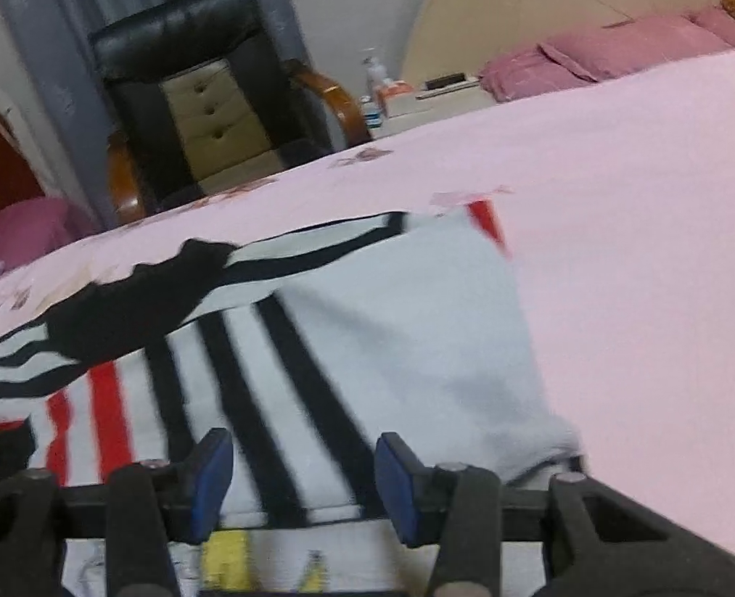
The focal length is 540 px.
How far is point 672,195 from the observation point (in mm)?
339

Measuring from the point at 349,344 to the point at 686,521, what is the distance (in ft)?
0.64

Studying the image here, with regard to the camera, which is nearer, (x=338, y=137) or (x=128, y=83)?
(x=128, y=83)

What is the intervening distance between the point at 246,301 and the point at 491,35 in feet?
5.11

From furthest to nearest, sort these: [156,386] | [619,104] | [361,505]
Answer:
[619,104] > [156,386] > [361,505]

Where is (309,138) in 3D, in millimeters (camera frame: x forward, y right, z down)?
(1435, -152, -438)

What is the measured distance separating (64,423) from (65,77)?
1431 mm

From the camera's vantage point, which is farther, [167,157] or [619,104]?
[167,157]

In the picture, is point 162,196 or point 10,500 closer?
point 10,500

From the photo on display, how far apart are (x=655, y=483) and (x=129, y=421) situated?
27.6cm

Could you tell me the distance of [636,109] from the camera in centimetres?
44.6

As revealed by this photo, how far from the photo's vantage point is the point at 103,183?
5.003ft

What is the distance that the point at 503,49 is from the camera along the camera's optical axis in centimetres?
159.5

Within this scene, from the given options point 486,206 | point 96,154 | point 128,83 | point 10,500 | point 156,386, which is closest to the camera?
point 10,500

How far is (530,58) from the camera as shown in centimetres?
152.8

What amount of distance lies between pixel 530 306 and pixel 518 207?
99 mm

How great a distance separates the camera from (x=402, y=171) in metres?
0.44

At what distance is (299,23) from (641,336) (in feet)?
4.63

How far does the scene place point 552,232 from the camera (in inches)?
13.18

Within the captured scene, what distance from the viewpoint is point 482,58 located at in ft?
5.26

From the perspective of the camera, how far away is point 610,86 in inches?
19.41

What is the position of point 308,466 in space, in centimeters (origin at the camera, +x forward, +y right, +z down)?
(24.1, -2.6, 7.8)

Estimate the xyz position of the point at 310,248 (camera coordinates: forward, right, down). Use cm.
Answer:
(37.7, -4.0, -3.5)
